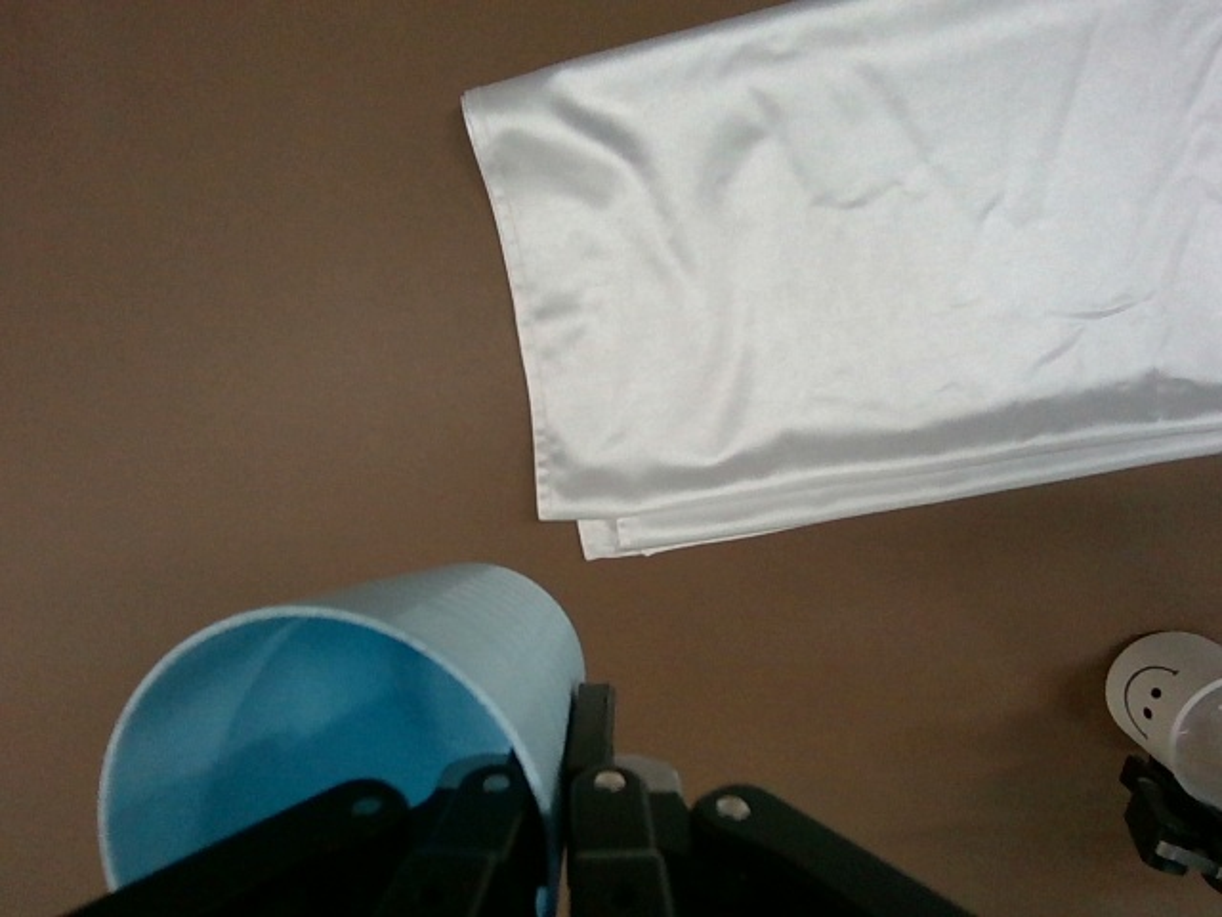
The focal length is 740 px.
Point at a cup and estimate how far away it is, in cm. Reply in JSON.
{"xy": [346, 707], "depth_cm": 17.9}
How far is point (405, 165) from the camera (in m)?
0.54
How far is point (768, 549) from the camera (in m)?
0.55
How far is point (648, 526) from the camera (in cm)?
55.2
